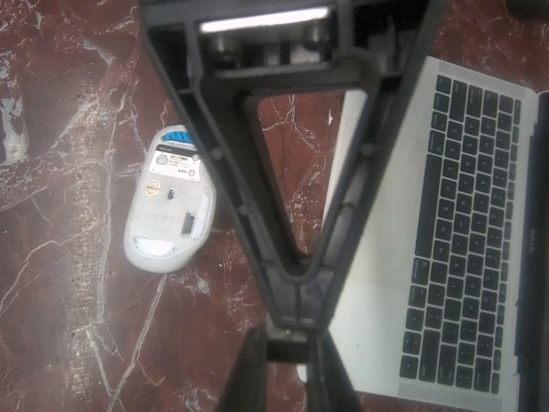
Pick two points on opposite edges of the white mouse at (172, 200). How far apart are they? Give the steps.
Real size ≈ 6.5 cm
Endpoints: (135, 190), (214, 212)
Size in the image = √((214 - 135)² + (212 - 190)²) = 82 px
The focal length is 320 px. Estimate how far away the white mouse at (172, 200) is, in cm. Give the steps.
Distance = focal length × real size / size in the image = 320 × 6.5 / 82 = 25.4 cm
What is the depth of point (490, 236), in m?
0.321
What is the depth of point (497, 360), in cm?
30.4
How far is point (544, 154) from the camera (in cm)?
33.4
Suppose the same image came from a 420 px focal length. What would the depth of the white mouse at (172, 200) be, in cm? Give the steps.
Distance = focal length × real size / size in the image = 420 × 6.5 / 82 = 33.3 cm
